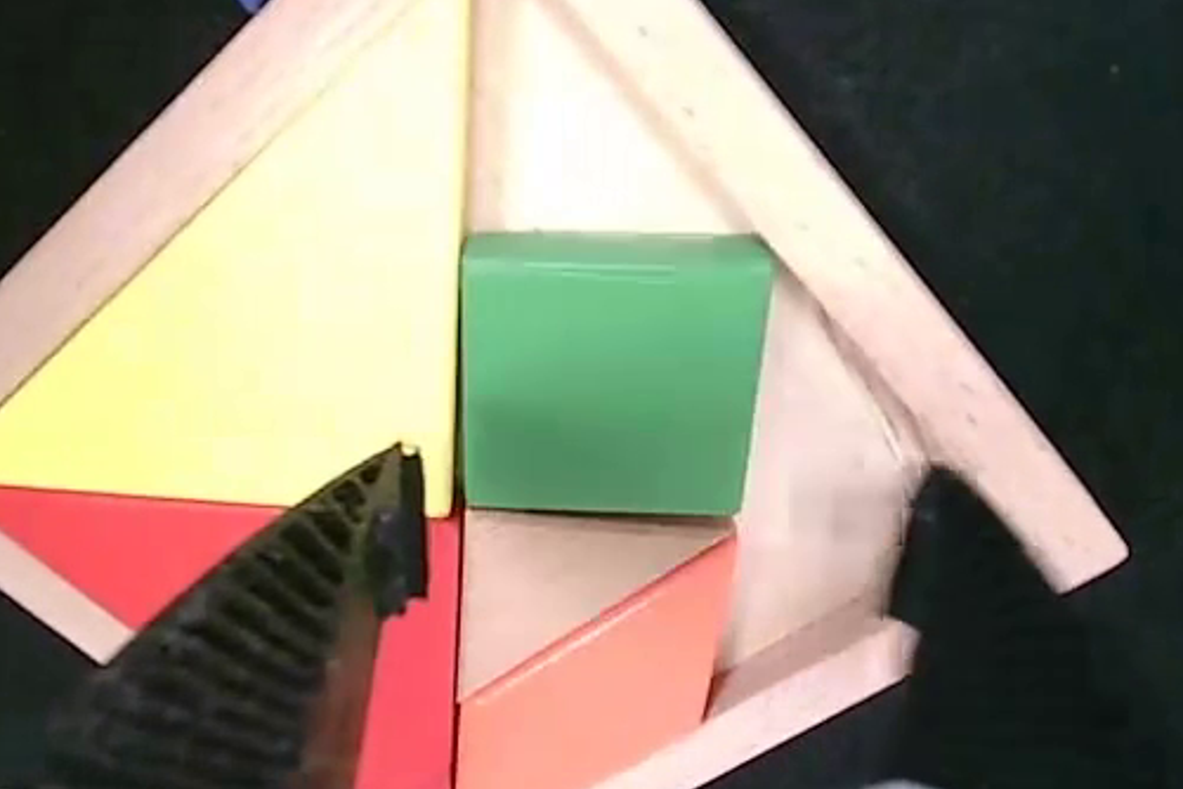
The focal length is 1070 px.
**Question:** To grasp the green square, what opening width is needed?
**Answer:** Something like 3.7 cm.

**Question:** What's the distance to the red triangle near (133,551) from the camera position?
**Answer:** Somewhere near 15.2 cm.

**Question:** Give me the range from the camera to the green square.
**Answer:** Roughly 13.1 cm from the viewpoint.

